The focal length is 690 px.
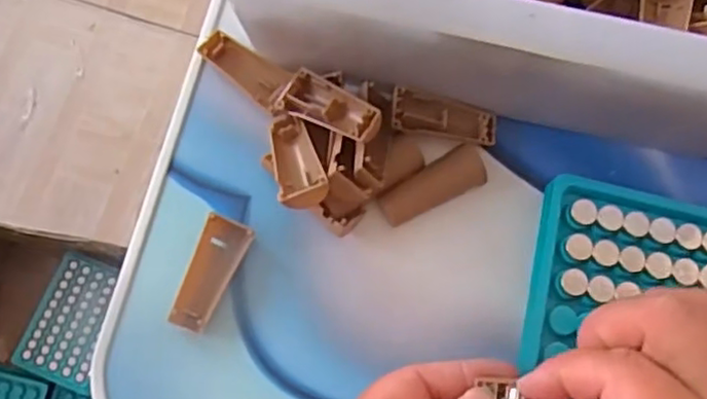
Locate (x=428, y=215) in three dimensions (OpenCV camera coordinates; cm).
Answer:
(3.4, 0.7, 31.7)

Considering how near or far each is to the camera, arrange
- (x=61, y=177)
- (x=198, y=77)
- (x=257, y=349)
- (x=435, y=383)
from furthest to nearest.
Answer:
(x=61, y=177) > (x=198, y=77) > (x=257, y=349) > (x=435, y=383)

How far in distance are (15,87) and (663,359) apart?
34.74 inches

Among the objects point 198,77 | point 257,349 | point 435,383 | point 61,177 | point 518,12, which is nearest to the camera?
point 518,12

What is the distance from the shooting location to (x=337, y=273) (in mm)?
310

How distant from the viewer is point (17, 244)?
0.823 meters

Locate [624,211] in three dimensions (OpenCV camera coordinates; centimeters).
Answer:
(11.8, 0.5, 30.0)

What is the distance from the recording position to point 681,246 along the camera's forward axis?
0.299 meters

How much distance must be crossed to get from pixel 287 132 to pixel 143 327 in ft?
0.349

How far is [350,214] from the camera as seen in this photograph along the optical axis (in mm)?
305

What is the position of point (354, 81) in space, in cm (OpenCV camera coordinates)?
(0.0, -5.5, 31.9)

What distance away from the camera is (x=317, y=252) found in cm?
31.0

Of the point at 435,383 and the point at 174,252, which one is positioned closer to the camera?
the point at 435,383

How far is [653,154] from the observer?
33.1cm

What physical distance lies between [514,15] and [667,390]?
126mm

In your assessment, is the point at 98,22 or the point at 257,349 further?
the point at 98,22

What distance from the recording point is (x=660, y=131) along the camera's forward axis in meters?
0.330

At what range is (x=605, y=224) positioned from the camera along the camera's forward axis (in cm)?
29.8

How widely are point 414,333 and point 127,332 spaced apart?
0.408 ft

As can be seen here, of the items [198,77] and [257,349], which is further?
[198,77]

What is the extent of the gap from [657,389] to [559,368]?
0.032 metres

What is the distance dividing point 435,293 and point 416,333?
2.0 cm

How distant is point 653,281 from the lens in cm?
29.4
